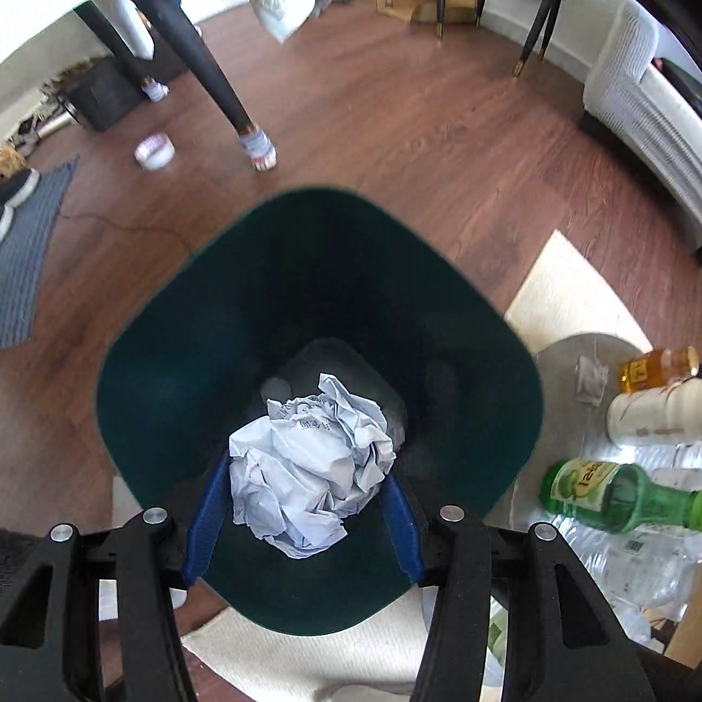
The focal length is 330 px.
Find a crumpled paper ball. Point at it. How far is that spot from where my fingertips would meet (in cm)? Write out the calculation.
Where the fingertips would meet: pixel (305, 455), depth ~ 12.9 cm
Crumpled paper ball: pixel (312, 470), depth ~ 9.3 cm
Ahead = object depth - fingertip depth = 9.3 - 12.9 = -3.6 cm
Right of the fingertips ~ 0.2 cm
Down from the fingertips ~ -0.6 cm
Straight-line distance = sqrt(ahead**2 + right**2 + down**2) = sqrt((-3.6)**2 + 0.2**2 + (-0.6)**2) = 3.7 cm
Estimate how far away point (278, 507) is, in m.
0.088
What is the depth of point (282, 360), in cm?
43.6
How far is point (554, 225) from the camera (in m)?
0.453
